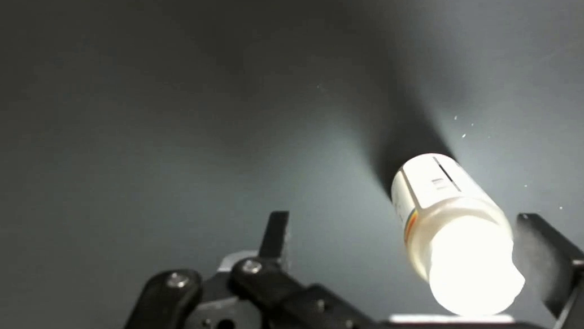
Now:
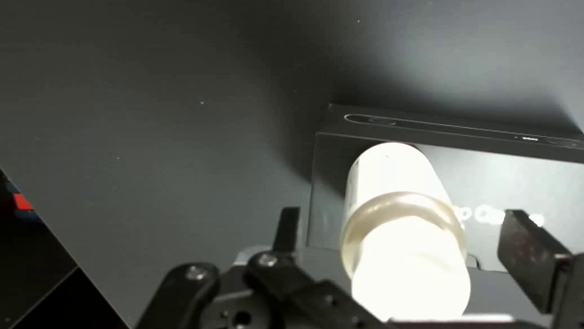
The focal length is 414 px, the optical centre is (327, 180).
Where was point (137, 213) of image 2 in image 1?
out of view
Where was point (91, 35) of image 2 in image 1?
out of view
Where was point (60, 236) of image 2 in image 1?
out of view
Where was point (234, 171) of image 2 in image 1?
out of view
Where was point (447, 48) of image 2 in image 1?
hidden
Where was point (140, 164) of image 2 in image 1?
out of view
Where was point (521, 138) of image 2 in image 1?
out of view
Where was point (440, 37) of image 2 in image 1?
hidden
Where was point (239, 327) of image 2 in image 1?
on the gripper
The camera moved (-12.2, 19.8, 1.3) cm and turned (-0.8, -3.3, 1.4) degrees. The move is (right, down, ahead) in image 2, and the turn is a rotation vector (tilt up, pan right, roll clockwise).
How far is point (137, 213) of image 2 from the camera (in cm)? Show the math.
Match in image 1: out of view, so can't triangulate
Estimated depth: about 37.9 cm
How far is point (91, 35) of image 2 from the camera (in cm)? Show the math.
Match in image 1: out of view, so can't triangulate
Estimated depth: about 32.2 cm
